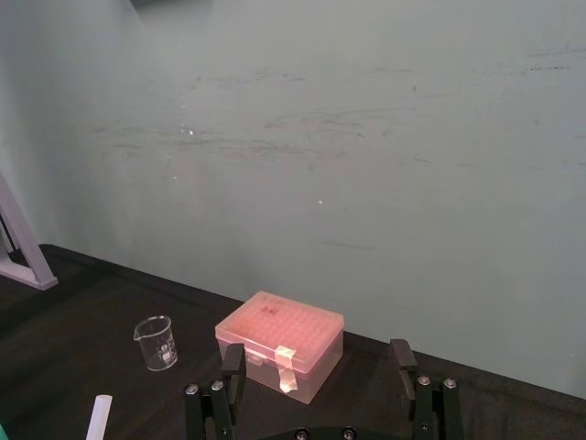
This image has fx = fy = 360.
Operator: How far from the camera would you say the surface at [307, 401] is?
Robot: 348 millimeters
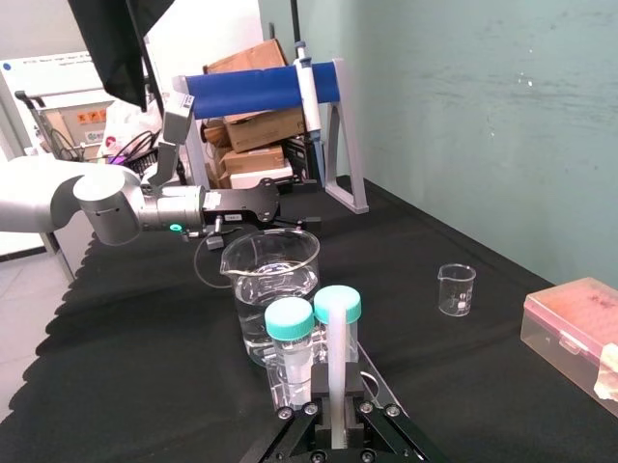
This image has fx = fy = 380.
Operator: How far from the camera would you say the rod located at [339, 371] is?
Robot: 153 millimeters
